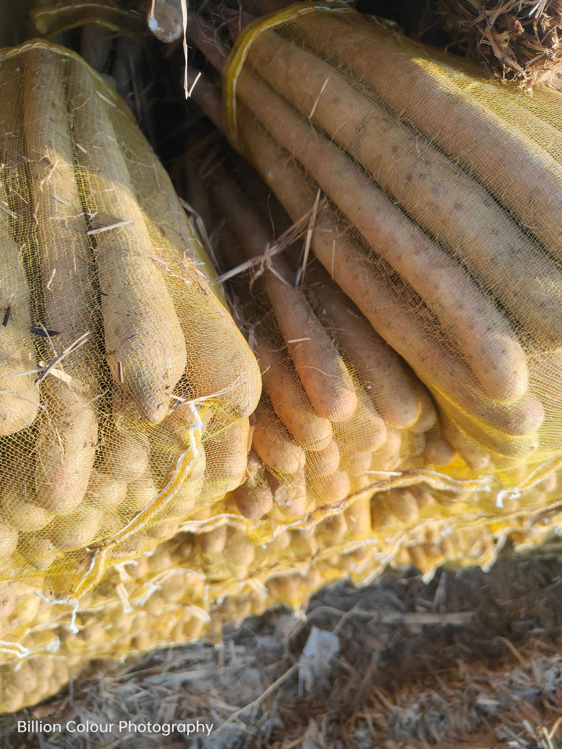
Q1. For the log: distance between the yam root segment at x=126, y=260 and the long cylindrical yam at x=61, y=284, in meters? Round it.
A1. 0.08 m

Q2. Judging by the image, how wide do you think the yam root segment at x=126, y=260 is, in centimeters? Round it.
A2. 6 cm

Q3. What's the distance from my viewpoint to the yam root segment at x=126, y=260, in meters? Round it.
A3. 0.89 m

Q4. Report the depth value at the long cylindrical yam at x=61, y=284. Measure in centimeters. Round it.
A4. 88 cm

